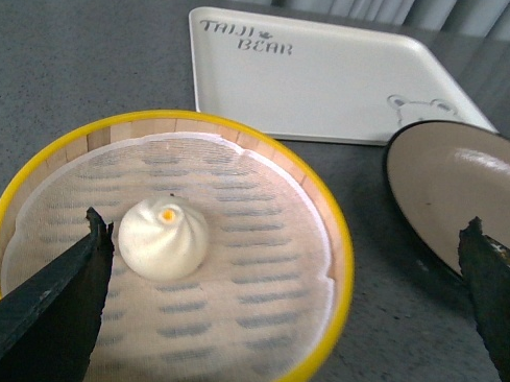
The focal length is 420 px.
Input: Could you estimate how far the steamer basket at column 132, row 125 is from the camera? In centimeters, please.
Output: 31.8
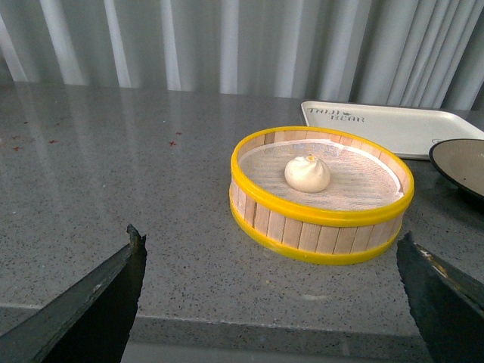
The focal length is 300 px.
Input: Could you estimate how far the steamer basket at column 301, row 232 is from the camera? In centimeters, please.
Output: 29.8
